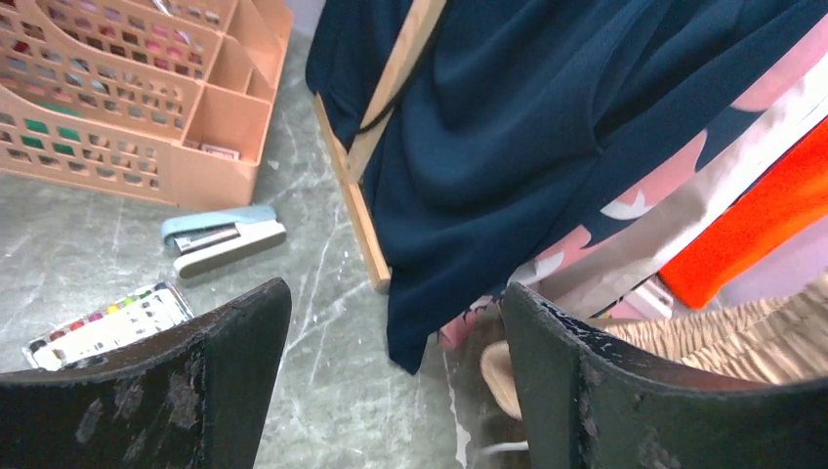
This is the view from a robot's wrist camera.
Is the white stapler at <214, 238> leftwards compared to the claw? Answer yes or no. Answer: yes
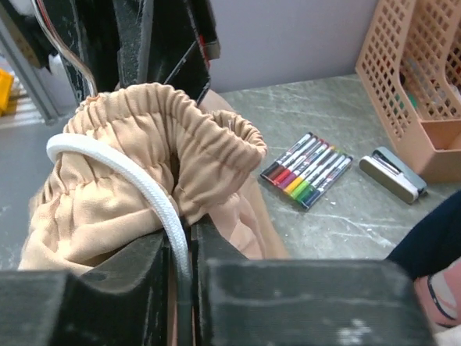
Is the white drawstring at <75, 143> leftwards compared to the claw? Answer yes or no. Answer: yes
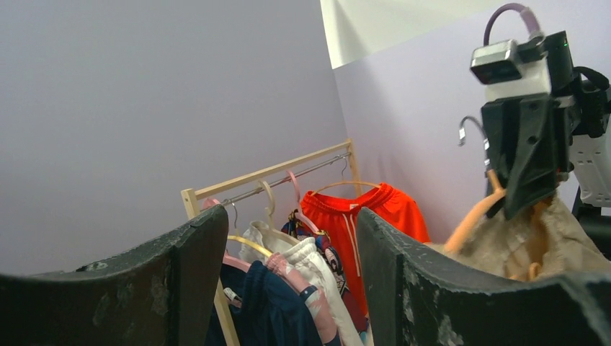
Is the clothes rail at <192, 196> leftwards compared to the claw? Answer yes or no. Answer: yes
